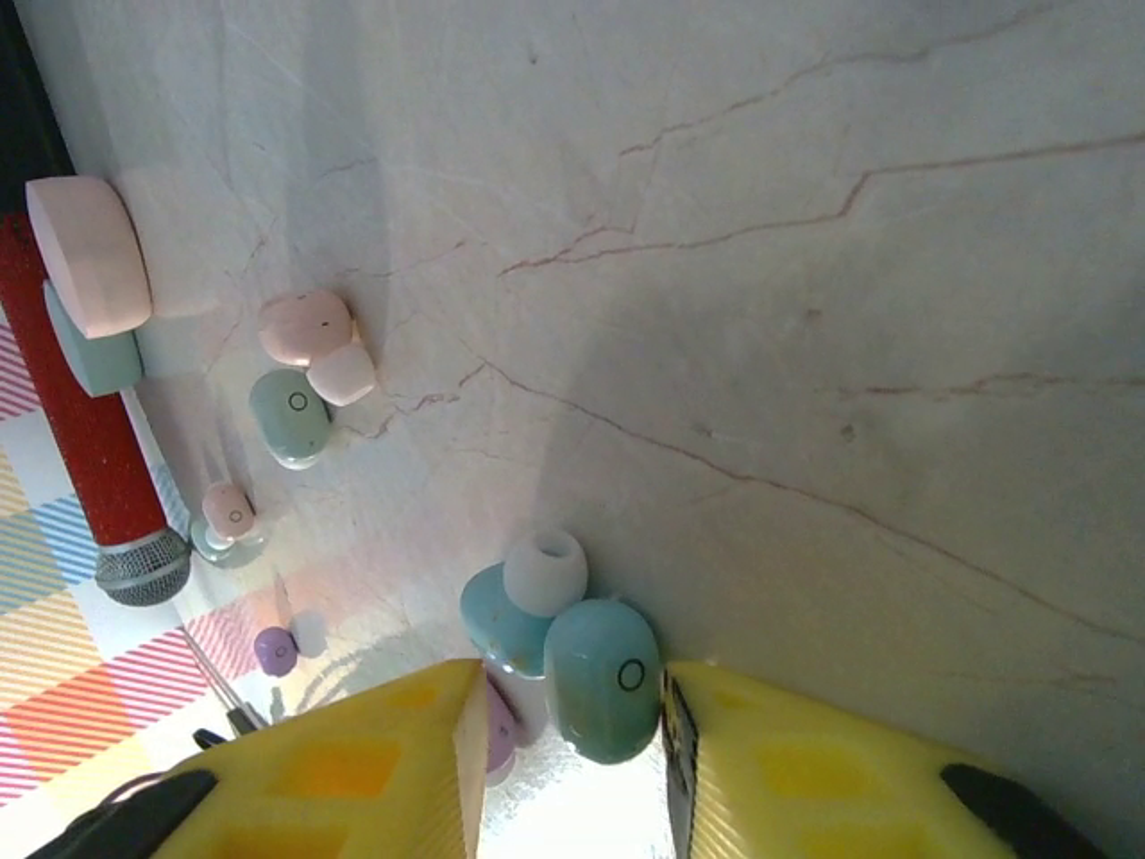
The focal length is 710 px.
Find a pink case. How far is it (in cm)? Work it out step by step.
Pixel: (81, 224)
Endpoints: (66, 177), (117, 332)
Size in pixels = sqrt((117 - 66)^2 + (332 - 177)^2) = 163 px
Actual size: about 5.5 cm
Depth = focal length * actual size / size in pixels = 710 * 5.5 / 163 = 24.0 cm
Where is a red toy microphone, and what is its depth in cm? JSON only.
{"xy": [145, 559], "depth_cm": 40.7}
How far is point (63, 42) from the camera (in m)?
0.232
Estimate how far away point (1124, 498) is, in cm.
4.8
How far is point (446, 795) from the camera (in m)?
0.067
